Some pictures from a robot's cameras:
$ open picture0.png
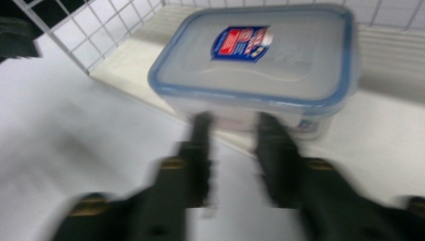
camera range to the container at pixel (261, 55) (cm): 13.4
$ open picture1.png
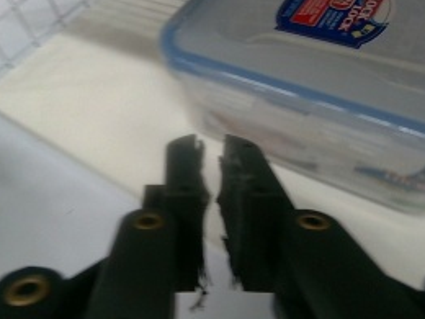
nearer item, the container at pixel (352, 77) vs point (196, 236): point (196, 236)
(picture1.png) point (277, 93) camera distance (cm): 11.9
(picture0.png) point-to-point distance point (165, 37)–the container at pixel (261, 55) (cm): 17.5
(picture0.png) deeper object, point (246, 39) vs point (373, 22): point (373, 22)
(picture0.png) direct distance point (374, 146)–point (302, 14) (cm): 9.7
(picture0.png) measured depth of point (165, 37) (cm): 27.1
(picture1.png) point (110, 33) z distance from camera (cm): 23.4
